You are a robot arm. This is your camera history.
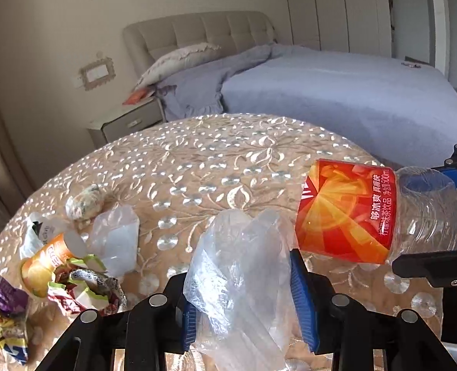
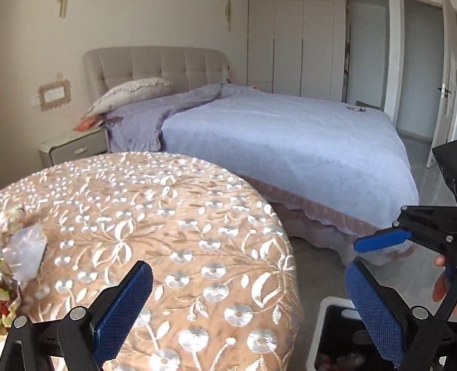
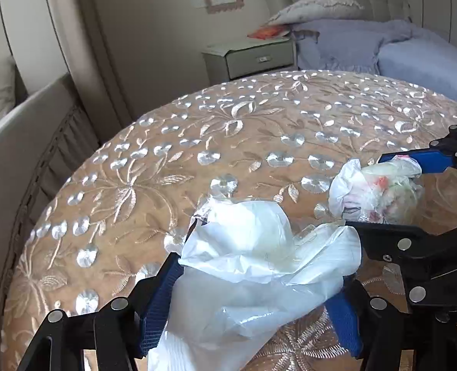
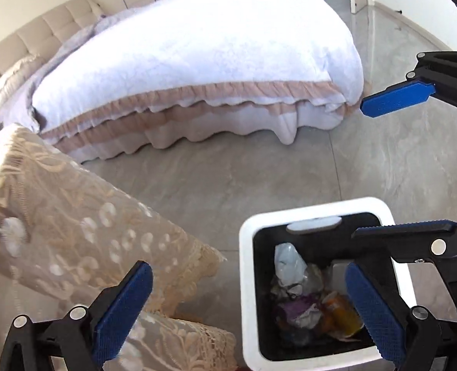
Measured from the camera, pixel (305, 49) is 48.3 centimeters away.
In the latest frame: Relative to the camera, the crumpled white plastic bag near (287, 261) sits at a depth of 36.2 centimeters.
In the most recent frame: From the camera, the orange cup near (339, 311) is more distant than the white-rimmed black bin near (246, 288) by 10.6 centimeters.
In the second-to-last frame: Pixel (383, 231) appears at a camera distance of 9.4 centimeters.
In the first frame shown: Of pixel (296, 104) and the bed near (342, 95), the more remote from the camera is pixel (296, 104).
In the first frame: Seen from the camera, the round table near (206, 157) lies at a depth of 38.8 centimeters.
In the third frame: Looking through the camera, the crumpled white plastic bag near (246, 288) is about 8.5 centimeters away.
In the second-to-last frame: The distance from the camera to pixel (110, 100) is 82.3 centimeters.
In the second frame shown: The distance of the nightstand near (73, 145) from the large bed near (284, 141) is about 131.2 centimeters.
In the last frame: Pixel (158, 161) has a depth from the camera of 90.5 centimeters.
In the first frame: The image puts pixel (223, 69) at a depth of 131.0 centimeters.
